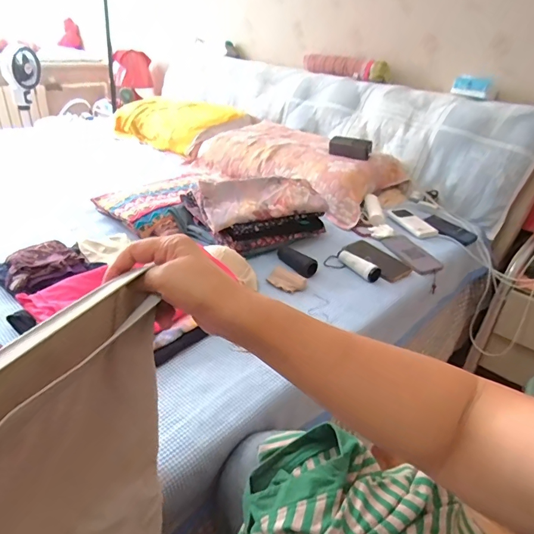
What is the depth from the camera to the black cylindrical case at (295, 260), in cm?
91.6
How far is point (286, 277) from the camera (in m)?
0.840
